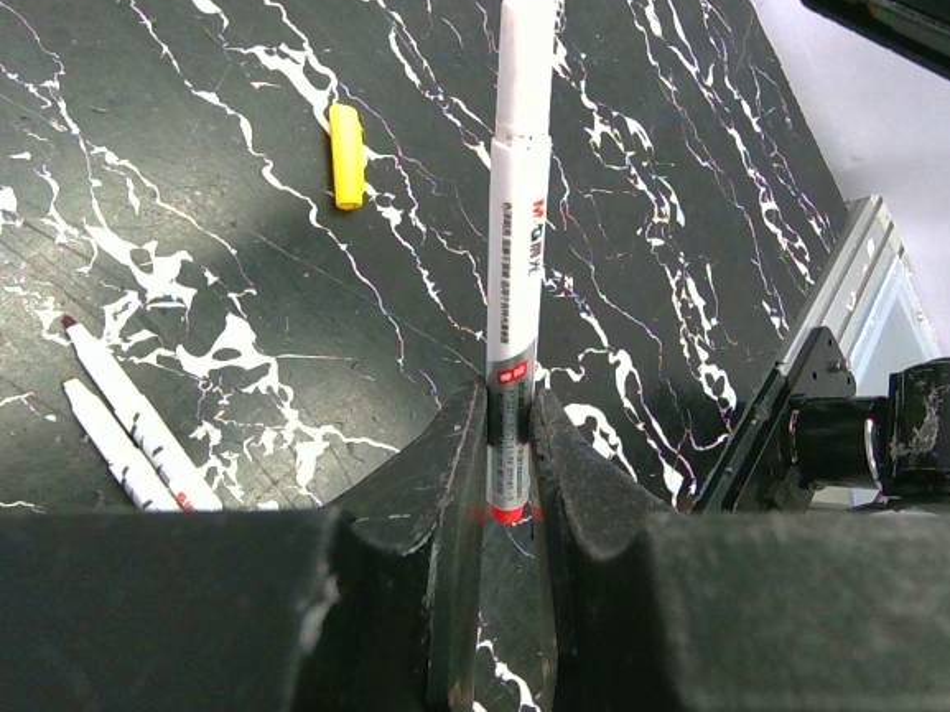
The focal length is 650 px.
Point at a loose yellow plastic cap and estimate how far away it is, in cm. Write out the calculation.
Pixel: (346, 155)
Opposite edges: (344, 105), (352, 208)
Apparent size = sqrt((352 - 344)**2 + (208 - 105)**2) = 103 px
True size ~ 4.4 cm
Depth = focal length * true size / apparent size = 650 * 4.4 / 103 = 27.8 cm
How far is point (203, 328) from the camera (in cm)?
23.1
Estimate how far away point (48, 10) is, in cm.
21.4
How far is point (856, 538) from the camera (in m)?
0.03
